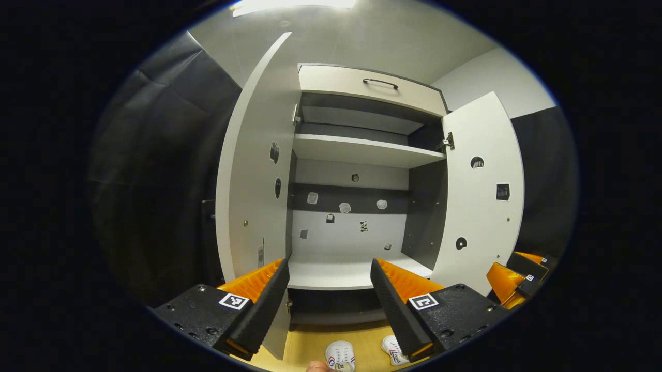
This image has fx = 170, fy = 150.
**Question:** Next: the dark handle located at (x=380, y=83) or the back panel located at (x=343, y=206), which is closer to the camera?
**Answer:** Looks like the dark handle.

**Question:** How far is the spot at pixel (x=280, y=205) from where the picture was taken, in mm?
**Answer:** Looks like 322 mm.

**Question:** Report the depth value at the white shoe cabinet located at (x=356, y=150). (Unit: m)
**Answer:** 0.486 m or so.

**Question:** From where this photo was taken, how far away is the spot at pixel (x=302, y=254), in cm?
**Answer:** I'd say 62.7 cm.

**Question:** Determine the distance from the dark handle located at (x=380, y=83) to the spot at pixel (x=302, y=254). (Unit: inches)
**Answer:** It comes to 30.7 in.

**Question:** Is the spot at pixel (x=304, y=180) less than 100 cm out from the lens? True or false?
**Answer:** True.

